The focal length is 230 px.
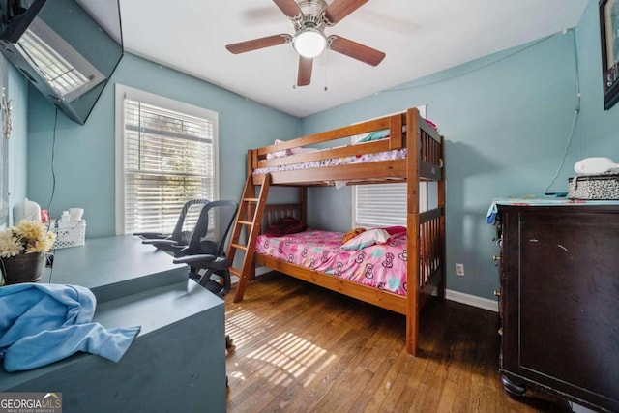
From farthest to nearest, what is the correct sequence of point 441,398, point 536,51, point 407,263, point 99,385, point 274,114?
point 274,114
point 536,51
point 407,263
point 441,398
point 99,385

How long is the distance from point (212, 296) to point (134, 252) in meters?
0.88

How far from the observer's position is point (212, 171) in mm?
2809

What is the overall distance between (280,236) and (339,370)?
5.77 feet

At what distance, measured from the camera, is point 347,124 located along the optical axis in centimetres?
332

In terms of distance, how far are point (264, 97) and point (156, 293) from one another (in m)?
2.83

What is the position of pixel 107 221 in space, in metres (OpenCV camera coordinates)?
(-1.88, 0.14, 2.12)

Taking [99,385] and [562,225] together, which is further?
[562,225]

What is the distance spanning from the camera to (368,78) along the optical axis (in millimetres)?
2660

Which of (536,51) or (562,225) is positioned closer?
(562,225)

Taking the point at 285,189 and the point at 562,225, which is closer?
the point at 562,225

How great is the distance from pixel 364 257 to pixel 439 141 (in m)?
1.49

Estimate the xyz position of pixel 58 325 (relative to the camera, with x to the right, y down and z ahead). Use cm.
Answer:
(-77, 36, 69)

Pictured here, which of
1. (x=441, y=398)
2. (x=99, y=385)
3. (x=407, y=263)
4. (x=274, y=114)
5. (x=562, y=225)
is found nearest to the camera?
(x=99, y=385)

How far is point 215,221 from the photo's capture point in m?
2.73

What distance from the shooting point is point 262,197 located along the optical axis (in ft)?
8.86

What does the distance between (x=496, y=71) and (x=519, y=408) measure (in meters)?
2.70

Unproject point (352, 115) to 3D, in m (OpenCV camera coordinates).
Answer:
(0.62, -1.31, 3.27)

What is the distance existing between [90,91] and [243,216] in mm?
1839

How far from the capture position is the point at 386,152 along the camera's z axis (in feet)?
6.09

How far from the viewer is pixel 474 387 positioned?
136 cm

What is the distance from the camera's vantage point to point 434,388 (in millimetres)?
1361

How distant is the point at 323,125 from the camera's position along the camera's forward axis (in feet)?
11.9
